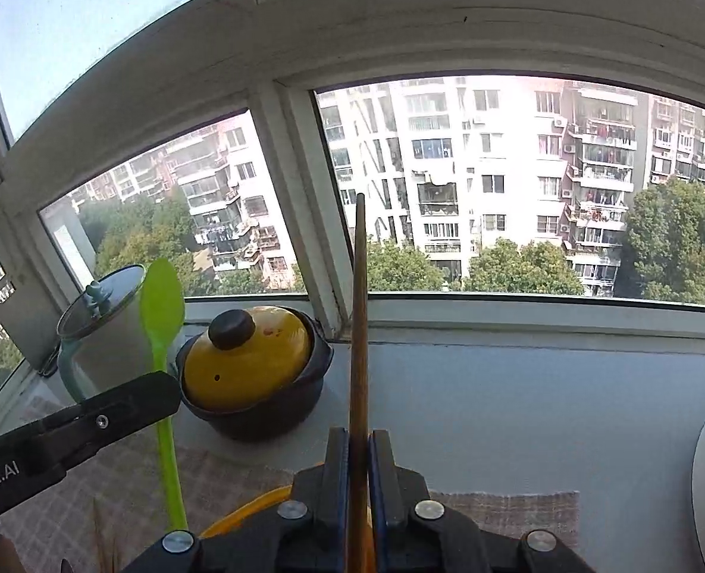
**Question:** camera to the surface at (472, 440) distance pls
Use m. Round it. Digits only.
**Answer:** 0.32

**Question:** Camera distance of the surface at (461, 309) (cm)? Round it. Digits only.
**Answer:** 46

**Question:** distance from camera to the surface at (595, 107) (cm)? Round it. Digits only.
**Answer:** 29

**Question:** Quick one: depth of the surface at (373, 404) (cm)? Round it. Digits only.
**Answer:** 38

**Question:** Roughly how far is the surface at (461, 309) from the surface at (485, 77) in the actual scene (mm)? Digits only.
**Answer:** 284

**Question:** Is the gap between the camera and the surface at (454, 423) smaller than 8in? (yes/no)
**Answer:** no

